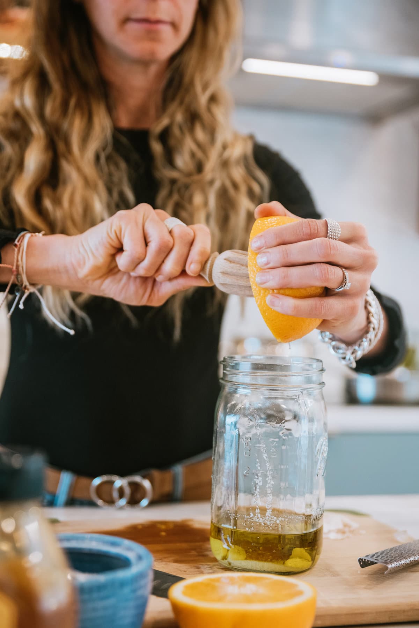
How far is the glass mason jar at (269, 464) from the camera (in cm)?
68.6
